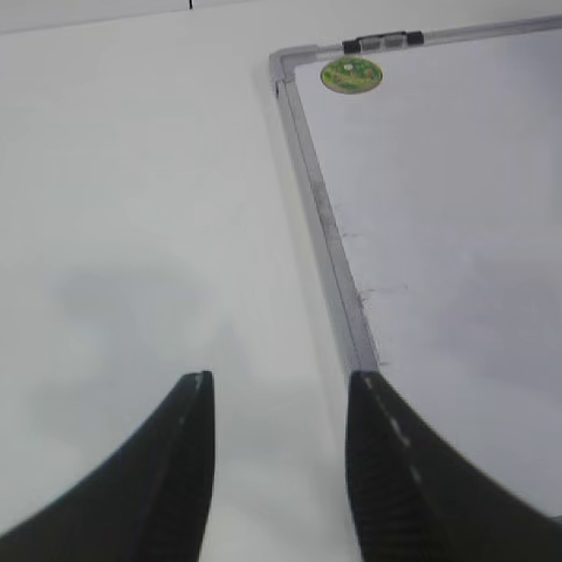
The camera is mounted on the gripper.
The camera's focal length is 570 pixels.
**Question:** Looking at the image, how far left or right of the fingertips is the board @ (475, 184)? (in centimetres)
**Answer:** From here, 15.9 centimetres right.

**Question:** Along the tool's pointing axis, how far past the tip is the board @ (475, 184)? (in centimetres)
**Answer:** 35.2 centimetres in the pointing direction.

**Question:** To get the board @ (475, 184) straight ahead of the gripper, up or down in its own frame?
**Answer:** You'd move down.

